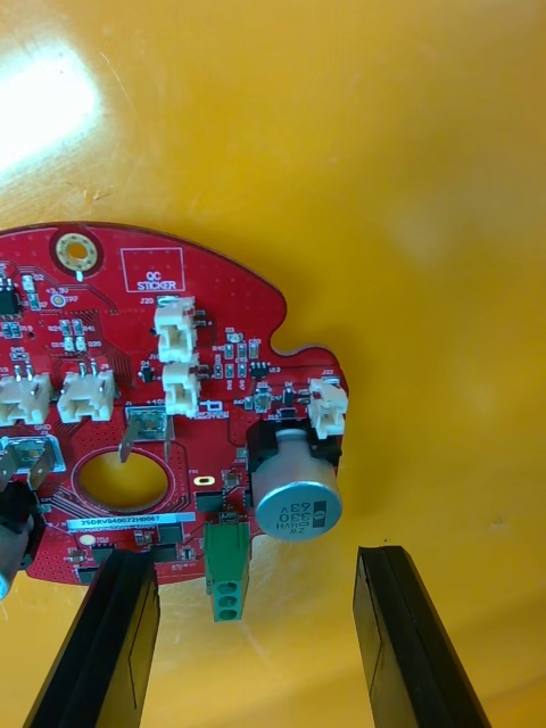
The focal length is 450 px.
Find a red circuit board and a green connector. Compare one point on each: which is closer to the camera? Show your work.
Red circuit board: pixel (116, 307), depth ≈ 7.4 cm
Green connector: pixel (226, 552), depth ≈ 9.8 cm
Compare the depths: 7.4 < 9.8
Closer to the camera: red circuit board
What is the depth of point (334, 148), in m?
0.08
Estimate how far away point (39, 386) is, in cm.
7.7
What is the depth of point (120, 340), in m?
0.08
